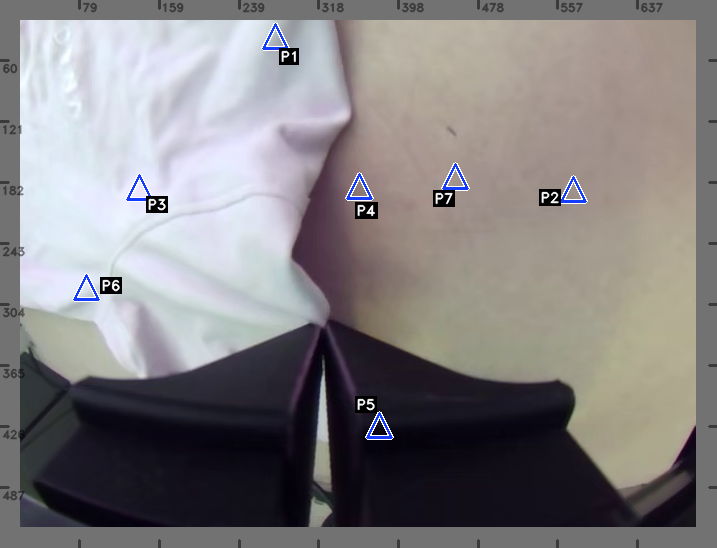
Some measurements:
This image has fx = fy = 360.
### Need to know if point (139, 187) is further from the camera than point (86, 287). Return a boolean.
false

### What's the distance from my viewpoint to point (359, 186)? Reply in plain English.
The estimated depth of point (359, 186) from the camera is 13.1 centimeters.

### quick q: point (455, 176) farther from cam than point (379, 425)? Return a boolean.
true

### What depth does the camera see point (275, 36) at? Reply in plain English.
The scene depth at point (275, 36) is 9.2 centimeters.

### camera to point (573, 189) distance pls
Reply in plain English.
The depth of point (573, 189) is 11.0 centimeters.

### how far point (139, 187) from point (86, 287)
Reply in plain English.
The Euclidean distance from point (139, 187) to point (86, 287) measures 11.4 centimeters.

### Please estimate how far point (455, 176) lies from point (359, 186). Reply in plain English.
The distance from point (455, 176) to point (359, 186) is 3.6 centimeters.

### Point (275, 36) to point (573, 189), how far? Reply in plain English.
The distance from point (275, 36) to point (573, 189) is 11.4 centimeters.

